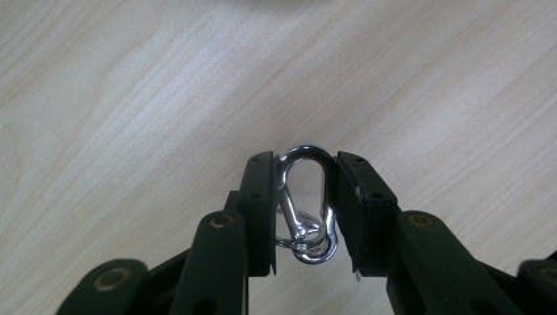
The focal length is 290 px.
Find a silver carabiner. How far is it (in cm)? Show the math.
Pixel: (314, 250)
Endpoints: (306, 146), (306, 263)
Size in the image = 263 − 146 = 117 px
True size ≈ 4.9 cm
Distance from the camera = focal length × true size / size in the image = 290 × 4.9 / 117 = 12.1 cm
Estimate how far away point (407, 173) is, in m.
0.153
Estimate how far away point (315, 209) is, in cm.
14.7
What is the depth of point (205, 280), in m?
0.053
